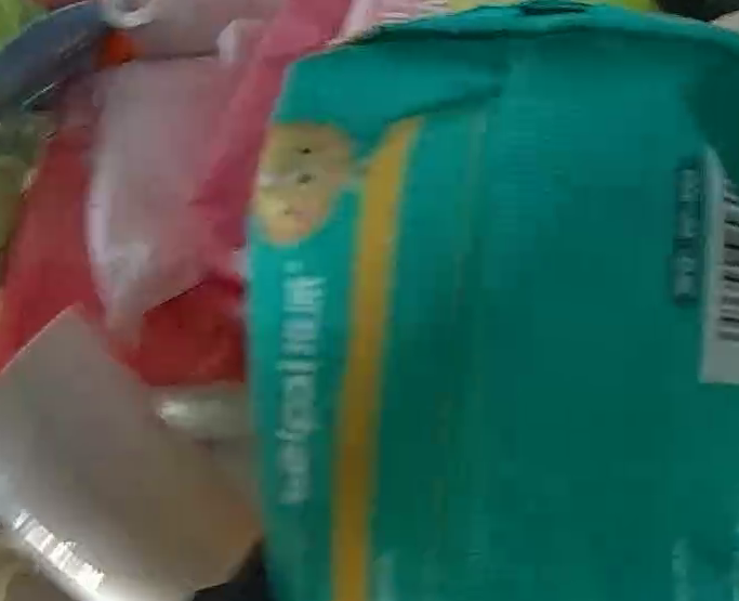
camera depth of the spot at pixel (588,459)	77mm.
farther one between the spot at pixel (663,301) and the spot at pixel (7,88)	The spot at pixel (7,88).
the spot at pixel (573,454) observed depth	77mm.
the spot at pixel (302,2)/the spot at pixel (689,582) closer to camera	The spot at pixel (689,582).
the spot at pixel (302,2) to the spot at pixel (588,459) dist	167mm.
